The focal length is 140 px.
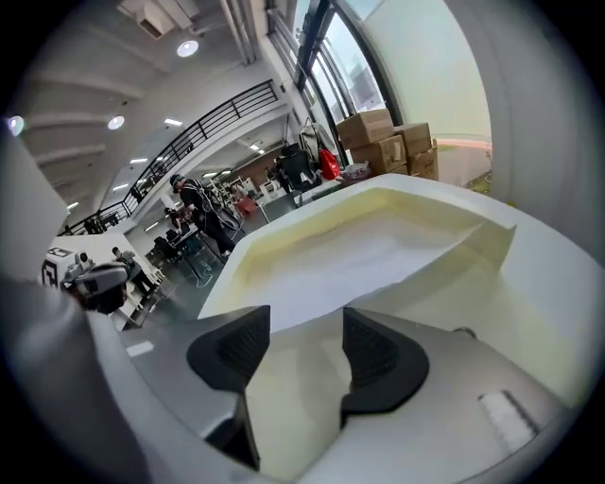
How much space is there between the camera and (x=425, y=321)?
9.1 centimetres

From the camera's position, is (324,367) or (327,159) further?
(327,159)

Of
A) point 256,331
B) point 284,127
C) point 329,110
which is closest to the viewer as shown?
point 256,331

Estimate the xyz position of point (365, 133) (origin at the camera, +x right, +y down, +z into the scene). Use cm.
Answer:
(31.0, -53.5, 60.6)

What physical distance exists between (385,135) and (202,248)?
4.332 metres

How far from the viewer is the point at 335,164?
2.455 meters

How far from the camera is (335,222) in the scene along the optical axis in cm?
22.9

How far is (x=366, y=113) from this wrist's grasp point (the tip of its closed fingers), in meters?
0.888

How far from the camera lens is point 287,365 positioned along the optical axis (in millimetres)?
107

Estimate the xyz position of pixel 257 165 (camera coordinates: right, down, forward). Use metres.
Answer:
(-1.749, -2.656, 4.811)

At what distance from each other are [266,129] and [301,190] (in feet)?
11.101

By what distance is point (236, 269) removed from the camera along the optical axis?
0.182 m

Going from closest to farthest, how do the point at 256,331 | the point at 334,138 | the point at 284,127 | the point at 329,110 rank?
1. the point at 256,331
2. the point at 329,110
3. the point at 334,138
4. the point at 284,127

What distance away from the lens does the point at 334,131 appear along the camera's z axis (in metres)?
2.274

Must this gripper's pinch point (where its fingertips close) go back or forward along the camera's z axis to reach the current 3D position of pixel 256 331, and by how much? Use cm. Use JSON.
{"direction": "back", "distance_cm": 3.1}

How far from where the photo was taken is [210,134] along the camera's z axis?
11.571 feet

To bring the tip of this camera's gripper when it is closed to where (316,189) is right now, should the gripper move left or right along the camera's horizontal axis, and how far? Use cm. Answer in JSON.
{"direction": "right", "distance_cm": 8.6}

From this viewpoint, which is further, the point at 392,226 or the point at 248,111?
the point at 248,111

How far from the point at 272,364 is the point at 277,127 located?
5.773m

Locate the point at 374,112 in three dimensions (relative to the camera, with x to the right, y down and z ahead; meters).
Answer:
(0.376, -0.678, 0.573)

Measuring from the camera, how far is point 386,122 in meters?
0.612

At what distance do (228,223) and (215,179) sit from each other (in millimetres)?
3725

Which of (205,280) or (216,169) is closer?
(205,280)

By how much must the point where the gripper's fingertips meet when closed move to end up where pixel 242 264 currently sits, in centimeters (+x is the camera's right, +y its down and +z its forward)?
(-8.5, -1.4, 9.2)

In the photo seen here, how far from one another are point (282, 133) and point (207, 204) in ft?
13.476

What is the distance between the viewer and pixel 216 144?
3.616 metres
